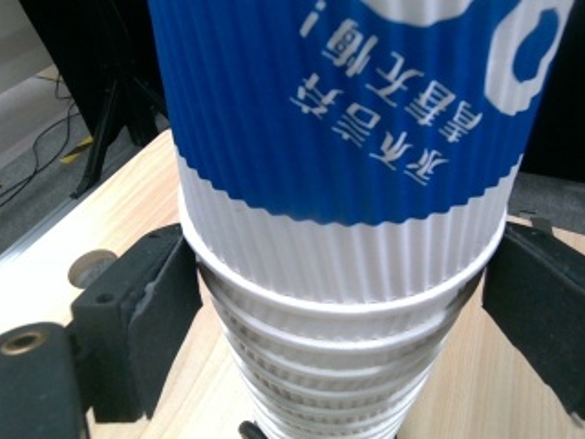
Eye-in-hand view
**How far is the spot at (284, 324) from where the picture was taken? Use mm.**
Around 79 mm

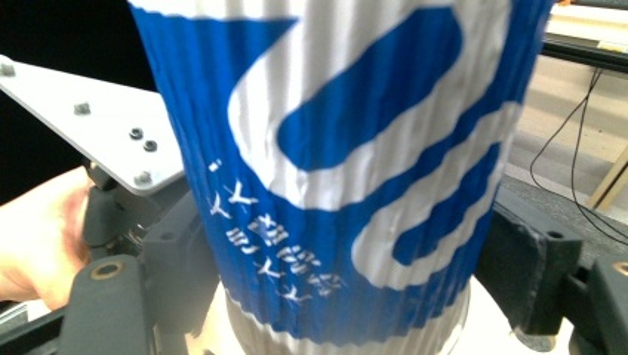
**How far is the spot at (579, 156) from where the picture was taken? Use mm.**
Around 1392 mm

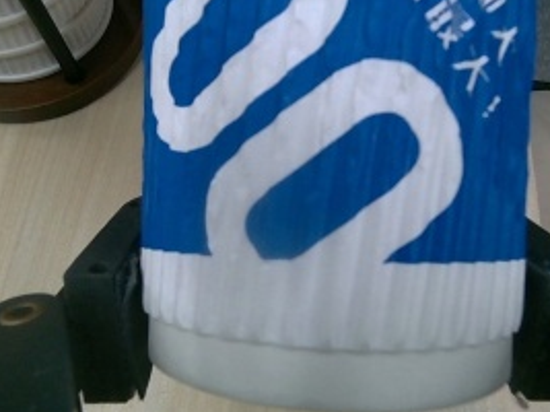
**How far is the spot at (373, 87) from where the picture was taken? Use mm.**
Around 52 mm

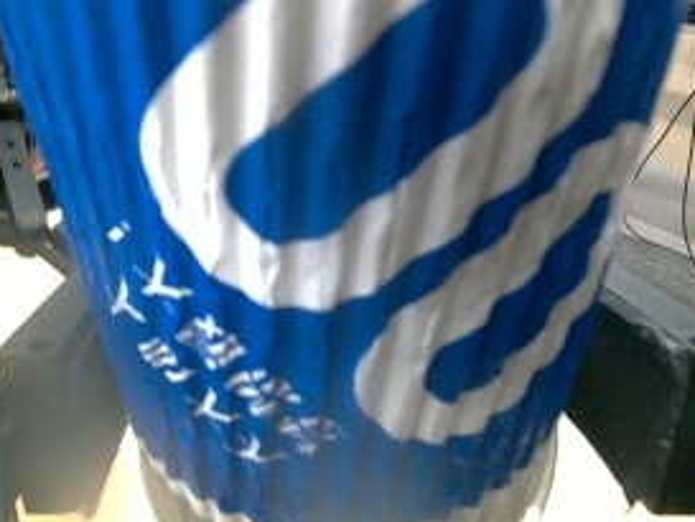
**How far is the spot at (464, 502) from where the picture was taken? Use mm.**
Around 69 mm

